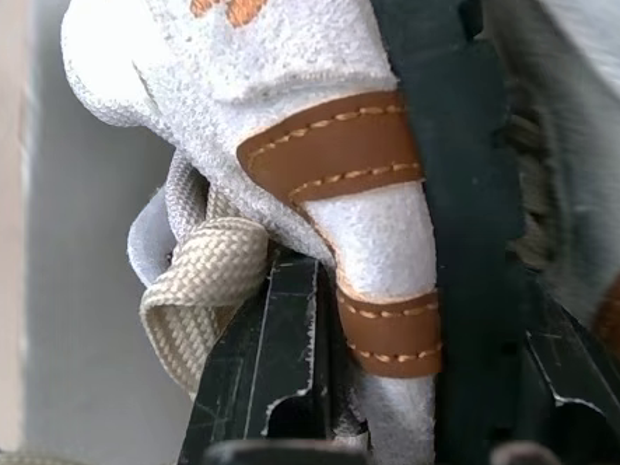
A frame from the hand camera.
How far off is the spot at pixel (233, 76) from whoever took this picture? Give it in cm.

7.1 centimetres

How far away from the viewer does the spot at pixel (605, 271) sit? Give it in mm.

78 millimetres

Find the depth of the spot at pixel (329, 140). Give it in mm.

68 millimetres

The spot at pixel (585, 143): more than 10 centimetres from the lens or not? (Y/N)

N

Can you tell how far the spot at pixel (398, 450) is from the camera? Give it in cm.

8.0 centimetres

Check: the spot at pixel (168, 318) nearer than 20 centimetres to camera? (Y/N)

Y

